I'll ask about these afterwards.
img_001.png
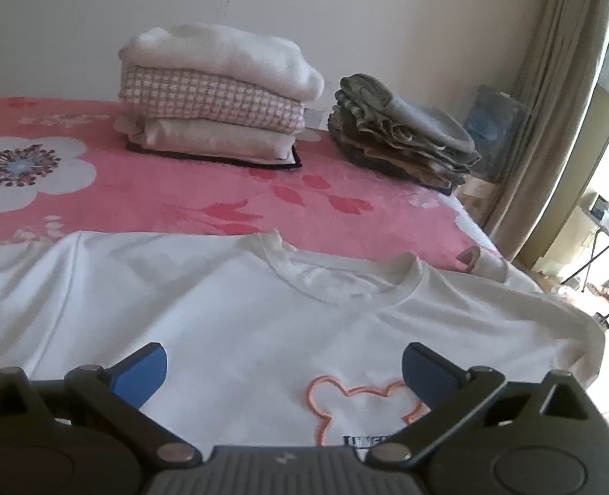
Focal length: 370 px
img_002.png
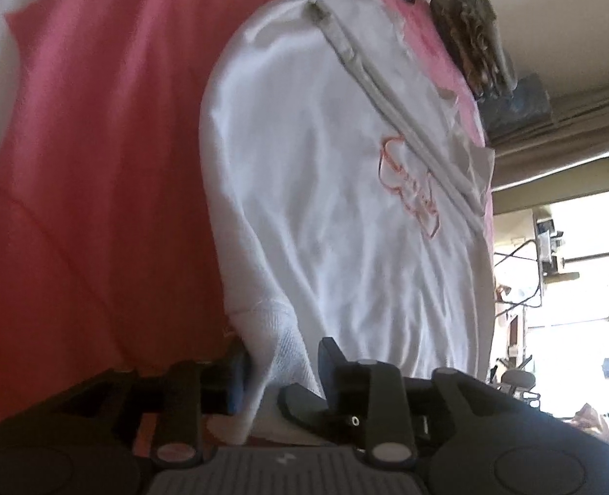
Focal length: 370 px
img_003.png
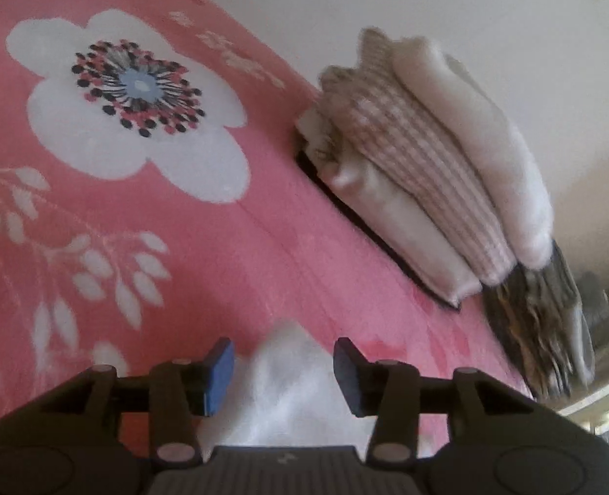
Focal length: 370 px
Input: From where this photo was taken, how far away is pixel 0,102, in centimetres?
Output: 16.4 centimetres
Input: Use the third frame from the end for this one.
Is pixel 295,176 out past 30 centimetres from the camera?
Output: yes
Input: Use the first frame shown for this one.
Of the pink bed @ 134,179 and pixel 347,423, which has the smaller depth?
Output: pixel 347,423
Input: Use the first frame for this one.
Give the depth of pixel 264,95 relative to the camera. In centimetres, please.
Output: 51.1 centimetres
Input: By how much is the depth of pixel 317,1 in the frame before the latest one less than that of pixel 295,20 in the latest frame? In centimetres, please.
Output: 85.0 centimetres
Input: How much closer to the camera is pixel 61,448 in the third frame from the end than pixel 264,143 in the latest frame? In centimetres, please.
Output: 30.3 centimetres
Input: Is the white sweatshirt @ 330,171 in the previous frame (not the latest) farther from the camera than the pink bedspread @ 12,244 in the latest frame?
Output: yes
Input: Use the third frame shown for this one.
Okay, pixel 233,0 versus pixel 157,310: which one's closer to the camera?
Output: pixel 157,310
